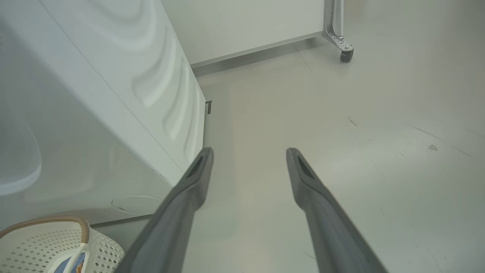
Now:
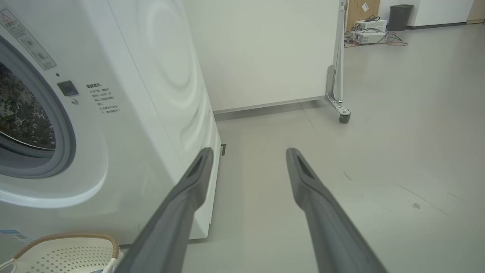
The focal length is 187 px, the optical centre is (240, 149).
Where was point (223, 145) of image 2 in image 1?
[208, 102]
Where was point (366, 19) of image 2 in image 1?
out of view
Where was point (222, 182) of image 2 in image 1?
[211, 143]
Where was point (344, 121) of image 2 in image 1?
[346, 60]
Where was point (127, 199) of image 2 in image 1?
[84, 175]
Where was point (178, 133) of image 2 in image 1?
[129, 83]
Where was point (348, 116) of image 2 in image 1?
[350, 52]
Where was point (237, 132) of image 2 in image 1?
[223, 87]
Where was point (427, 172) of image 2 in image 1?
[444, 109]
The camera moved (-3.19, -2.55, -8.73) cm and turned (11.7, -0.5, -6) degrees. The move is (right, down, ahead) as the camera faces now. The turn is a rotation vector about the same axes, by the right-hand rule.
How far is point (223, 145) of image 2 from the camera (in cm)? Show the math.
Same point in image 1: (208, 102)
Lens distortion: small
With the camera's turn undone = (208, 102) rotated by (-11.7, 0.5, 6) degrees = (214, 138)
Parallax in x = 214 - 223 = -9 px, too small to triangulate
Depth ≈ 93.6 cm
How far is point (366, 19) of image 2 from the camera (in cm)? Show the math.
Same point in image 1: out of view, so can't triangulate
Depth ≈ 310.1 cm
